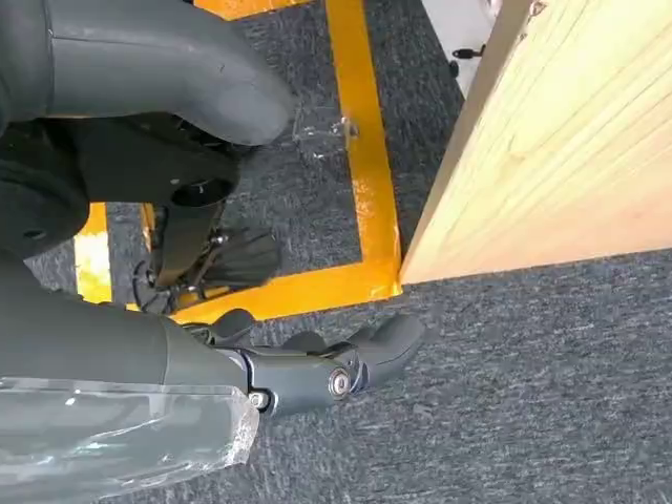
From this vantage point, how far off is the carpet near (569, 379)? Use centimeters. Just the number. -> 65.4
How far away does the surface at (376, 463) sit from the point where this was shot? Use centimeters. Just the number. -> 65.0
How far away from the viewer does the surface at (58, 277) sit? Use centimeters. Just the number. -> 73.2
